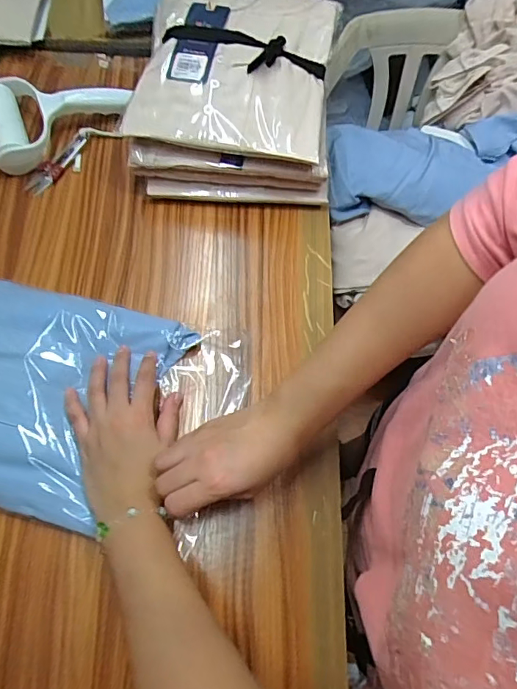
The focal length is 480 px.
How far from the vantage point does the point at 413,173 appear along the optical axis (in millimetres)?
795

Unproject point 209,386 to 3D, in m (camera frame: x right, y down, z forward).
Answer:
(-0.049, 0.042, 0.478)

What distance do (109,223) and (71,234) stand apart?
4.4 cm

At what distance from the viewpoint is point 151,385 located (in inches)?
17.09

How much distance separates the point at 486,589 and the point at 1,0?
825 mm

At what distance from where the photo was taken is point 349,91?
1.46m

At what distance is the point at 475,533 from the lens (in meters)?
0.19

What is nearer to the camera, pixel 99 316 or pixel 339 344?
pixel 339 344

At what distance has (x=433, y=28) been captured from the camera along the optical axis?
0.89 m

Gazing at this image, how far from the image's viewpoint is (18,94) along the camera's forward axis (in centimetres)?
57.9

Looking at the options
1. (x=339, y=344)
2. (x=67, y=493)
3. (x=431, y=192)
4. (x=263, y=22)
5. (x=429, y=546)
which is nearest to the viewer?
(x=429, y=546)

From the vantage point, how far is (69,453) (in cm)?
42.0

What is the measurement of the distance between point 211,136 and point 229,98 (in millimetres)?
46

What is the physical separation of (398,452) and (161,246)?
34.4cm

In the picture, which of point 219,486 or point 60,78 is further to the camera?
point 60,78

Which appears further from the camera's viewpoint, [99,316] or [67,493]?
[99,316]

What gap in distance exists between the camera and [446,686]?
168 mm

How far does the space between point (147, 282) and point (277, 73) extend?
268mm

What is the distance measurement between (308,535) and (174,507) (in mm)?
134

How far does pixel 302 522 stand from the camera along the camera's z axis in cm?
43.0

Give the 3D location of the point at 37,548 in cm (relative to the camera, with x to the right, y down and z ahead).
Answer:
(-18.9, 17.5, 41.1)

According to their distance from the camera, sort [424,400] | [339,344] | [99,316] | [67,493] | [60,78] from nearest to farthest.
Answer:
[424,400] → [339,344] → [67,493] → [99,316] → [60,78]

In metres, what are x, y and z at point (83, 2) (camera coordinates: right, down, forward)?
(-0.241, -0.471, 0.661)
